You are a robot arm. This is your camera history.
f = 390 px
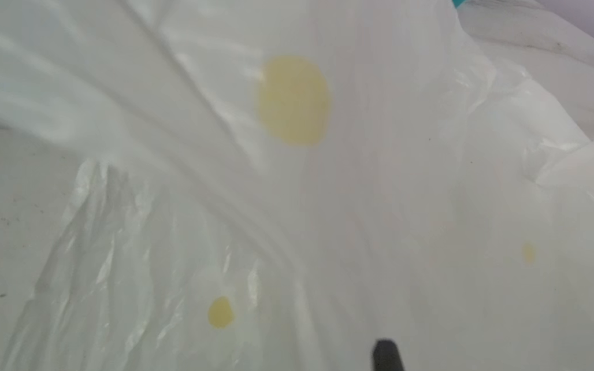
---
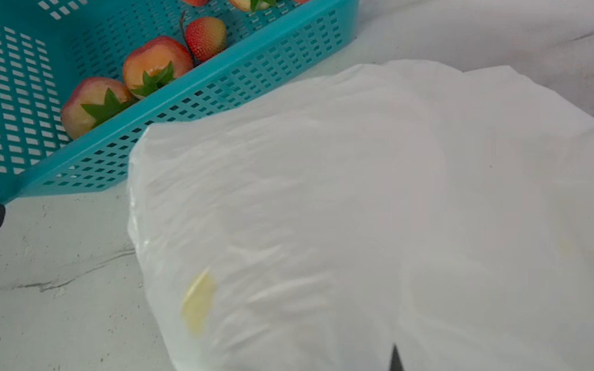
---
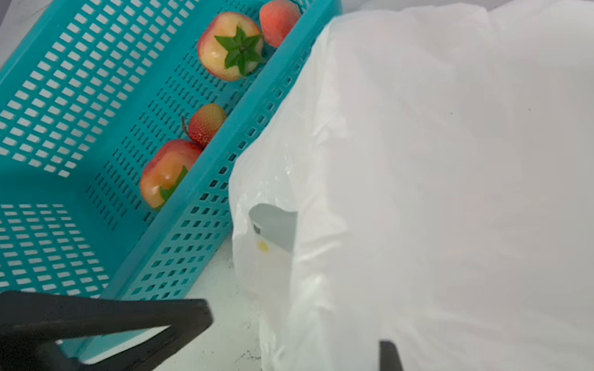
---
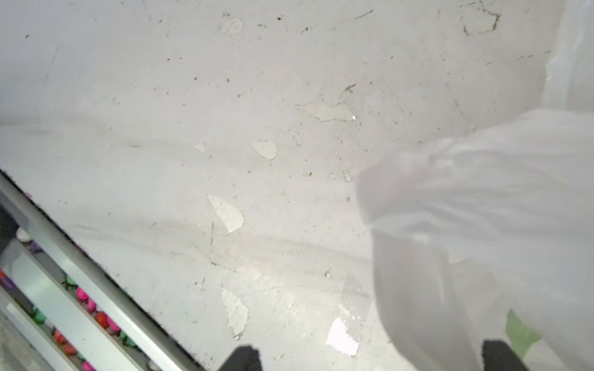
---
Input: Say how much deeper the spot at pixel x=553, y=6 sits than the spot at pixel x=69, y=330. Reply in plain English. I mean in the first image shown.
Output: The gap is 18.1 cm.
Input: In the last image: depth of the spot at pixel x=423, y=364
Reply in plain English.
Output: 22.5 cm.
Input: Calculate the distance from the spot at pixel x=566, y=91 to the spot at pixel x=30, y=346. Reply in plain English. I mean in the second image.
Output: Close to 49.6 cm.
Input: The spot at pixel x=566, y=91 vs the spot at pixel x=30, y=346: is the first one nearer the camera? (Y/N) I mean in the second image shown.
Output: Y
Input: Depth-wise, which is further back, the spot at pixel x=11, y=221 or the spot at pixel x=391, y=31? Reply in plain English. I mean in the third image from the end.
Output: It would be the spot at pixel x=11, y=221.
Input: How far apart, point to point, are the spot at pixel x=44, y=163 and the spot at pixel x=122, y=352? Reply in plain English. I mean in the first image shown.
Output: 10.9 cm
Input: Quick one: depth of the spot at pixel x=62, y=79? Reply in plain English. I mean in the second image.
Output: Maybe 42.6 cm.
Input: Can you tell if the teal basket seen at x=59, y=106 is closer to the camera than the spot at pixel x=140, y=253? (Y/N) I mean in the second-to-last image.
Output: N
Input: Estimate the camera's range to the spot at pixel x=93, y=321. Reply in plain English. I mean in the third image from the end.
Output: About 37.8 cm from the camera.
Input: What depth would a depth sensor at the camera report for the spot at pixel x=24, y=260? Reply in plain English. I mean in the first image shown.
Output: Close to 22.6 cm.
